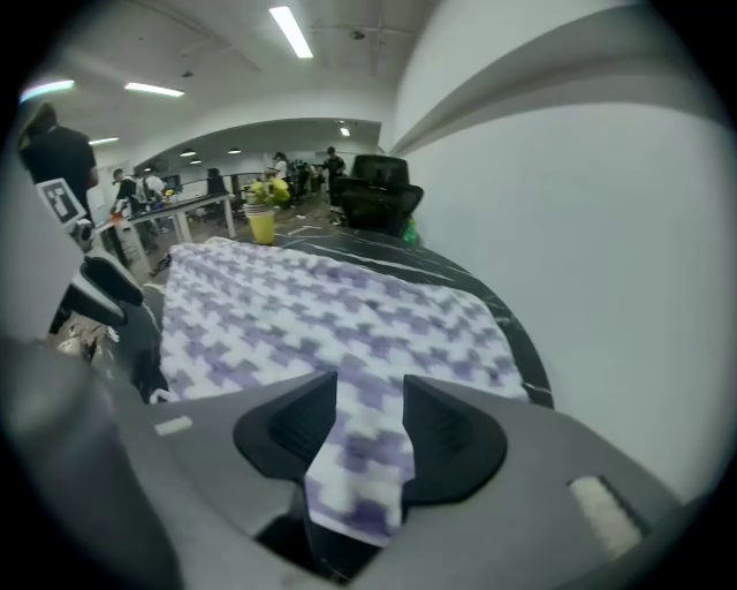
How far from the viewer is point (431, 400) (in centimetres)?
7.0

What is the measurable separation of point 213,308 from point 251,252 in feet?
0.620

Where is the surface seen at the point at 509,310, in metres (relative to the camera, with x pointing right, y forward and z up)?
(0.278, 0.300, -0.043)

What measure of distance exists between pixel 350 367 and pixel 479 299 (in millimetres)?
292

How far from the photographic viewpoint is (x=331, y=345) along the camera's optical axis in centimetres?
18.5

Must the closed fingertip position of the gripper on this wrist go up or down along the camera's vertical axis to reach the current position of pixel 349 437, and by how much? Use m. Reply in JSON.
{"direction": "down", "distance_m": 0.064}

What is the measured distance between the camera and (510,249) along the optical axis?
558 mm

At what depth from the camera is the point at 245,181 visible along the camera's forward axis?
322.1cm

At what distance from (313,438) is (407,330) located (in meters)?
0.166

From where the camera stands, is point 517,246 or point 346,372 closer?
point 346,372

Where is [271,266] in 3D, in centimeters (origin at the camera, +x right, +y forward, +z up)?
(-19.6, 30.6, 4.4)

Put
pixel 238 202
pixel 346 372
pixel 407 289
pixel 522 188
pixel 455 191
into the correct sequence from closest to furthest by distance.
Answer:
1. pixel 346 372
2. pixel 407 289
3. pixel 522 188
4. pixel 455 191
5. pixel 238 202

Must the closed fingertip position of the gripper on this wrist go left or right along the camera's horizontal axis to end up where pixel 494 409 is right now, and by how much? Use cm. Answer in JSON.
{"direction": "right", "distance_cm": 5.1}

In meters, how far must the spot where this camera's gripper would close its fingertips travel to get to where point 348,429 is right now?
0.062

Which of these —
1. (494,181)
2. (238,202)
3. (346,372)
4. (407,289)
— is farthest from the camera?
(238,202)

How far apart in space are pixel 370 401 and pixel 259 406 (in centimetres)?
11.6

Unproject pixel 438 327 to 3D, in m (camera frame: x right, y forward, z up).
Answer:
(0.088, 0.224, -0.052)

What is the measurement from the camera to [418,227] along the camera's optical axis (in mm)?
1632

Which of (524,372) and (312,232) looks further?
(312,232)

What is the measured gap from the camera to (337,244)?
461 mm

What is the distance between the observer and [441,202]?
1149 mm

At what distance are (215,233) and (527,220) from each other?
392.5 centimetres

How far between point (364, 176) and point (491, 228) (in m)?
0.700

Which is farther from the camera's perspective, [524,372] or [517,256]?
[517,256]

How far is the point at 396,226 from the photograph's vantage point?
45.49 inches

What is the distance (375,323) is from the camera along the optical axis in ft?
0.723

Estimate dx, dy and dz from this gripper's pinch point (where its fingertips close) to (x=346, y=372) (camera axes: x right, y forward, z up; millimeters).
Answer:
(-20, 54, -29)
